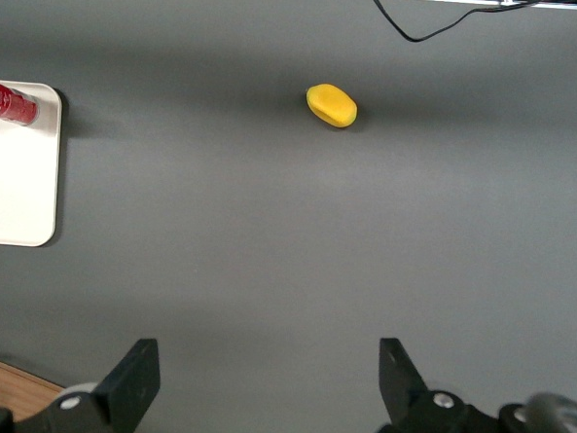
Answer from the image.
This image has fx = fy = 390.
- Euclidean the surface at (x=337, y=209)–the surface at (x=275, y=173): 112 mm.
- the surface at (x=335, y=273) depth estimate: 619 mm.
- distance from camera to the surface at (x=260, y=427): 650 mm.
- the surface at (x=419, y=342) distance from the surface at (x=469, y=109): 378 mm.
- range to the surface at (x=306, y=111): 597 mm.
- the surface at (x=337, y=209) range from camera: 610 mm.
